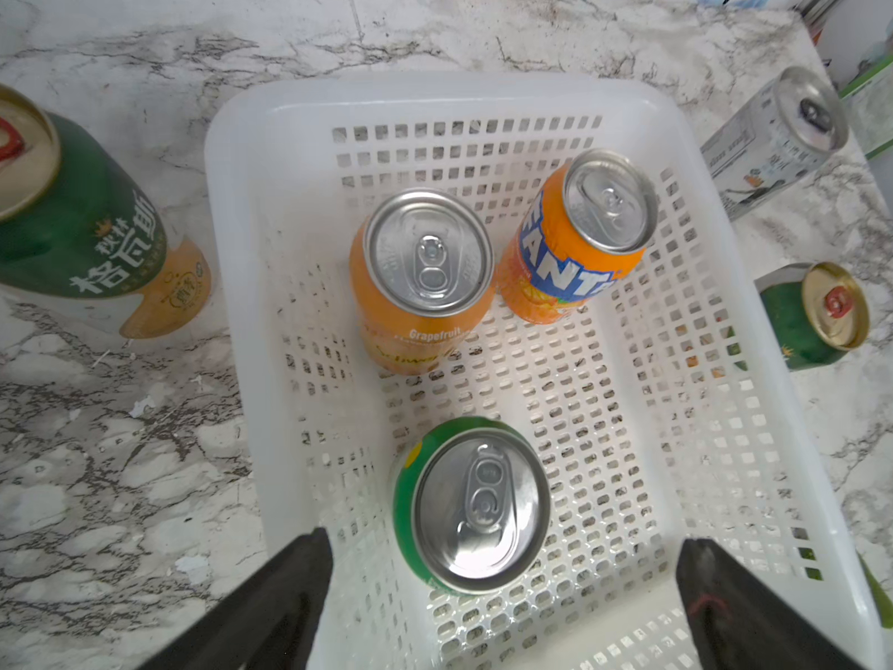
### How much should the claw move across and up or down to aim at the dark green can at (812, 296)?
right: 18.9 cm; up: 0.7 cm

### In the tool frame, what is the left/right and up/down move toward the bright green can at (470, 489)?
left: 1.2 cm; down: 2.2 cm

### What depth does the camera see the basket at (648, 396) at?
27.8 cm

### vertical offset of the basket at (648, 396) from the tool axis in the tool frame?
down: 7.1 cm

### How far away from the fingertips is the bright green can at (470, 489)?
4.7 cm

